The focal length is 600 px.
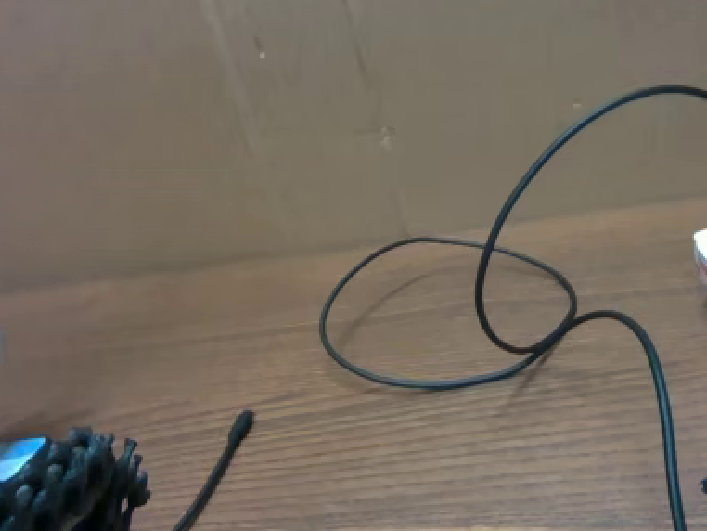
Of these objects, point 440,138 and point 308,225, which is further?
point 308,225

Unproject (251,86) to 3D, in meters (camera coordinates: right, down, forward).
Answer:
(-0.103, -0.185, 0.634)

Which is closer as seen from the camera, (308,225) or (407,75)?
(407,75)

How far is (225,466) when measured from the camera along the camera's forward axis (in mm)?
404

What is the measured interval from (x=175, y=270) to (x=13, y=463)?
328mm

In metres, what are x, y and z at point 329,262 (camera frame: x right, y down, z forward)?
(-0.023, -0.003, 0.653)

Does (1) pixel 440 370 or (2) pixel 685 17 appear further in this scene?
(2) pixel 685 17

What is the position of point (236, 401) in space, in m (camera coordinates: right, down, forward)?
(-0.086, 0.102, 0.471)

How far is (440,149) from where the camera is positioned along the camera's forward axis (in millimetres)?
604

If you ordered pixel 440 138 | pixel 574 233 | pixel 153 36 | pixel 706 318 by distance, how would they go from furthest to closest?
pixel 153 36 → pixel 440 138 → pixel 574 233 → pixel 706 318

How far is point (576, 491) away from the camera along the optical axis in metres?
0.300

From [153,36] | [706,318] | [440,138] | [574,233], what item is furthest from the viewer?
[153,36]

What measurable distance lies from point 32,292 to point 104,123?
10.65 inches

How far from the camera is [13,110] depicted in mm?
741

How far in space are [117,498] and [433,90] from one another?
0.537 m

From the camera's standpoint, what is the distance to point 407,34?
56.1cm

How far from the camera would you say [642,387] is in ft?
1.144

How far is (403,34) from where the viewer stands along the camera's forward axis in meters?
0.562

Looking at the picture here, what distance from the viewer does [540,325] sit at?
43.6cm

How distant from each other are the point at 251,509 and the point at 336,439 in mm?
66

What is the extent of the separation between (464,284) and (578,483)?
242 mm

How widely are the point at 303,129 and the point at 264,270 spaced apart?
16.2cm

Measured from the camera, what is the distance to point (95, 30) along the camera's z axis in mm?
657
